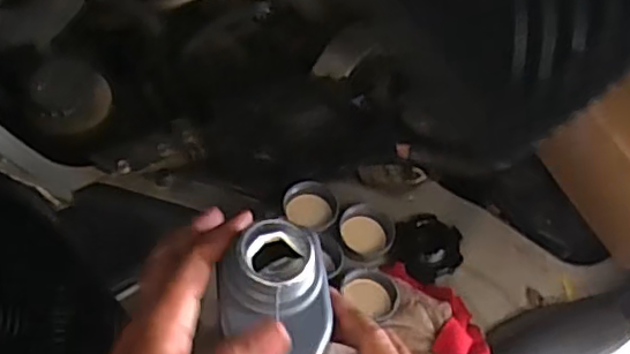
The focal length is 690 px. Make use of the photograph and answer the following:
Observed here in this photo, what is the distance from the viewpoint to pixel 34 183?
63.6 centimetres

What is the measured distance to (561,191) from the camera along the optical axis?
26.90 inches

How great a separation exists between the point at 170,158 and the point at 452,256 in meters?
0.277

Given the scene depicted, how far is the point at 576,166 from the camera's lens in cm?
64.4

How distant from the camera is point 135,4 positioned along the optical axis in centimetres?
76.9

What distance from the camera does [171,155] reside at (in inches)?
25.97

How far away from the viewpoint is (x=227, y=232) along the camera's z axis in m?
0.401

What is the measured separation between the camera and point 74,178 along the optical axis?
2.115 feet

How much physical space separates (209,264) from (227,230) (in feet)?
0.090

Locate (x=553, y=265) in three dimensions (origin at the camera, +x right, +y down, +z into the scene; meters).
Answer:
(0.217, 0.082, 0.649)

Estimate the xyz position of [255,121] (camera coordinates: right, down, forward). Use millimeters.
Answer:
(-63, -58, 734)

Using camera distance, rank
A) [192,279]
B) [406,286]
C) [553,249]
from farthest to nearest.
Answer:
[553,249] > [406,286] > [192,279]

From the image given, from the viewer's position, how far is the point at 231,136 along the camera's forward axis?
0.723m

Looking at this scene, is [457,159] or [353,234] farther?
[457,159]

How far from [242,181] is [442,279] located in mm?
202

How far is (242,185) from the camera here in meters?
0.646

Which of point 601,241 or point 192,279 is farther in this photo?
point 601,241

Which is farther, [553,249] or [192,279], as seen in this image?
[553,249]

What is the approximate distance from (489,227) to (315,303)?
318mm

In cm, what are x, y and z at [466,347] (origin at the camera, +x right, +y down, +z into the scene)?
(12.1, 13.7, 56.2)

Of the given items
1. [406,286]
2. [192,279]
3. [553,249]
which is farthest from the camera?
[553,249]

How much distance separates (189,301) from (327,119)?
0.399 metres

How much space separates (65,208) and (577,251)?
481mm
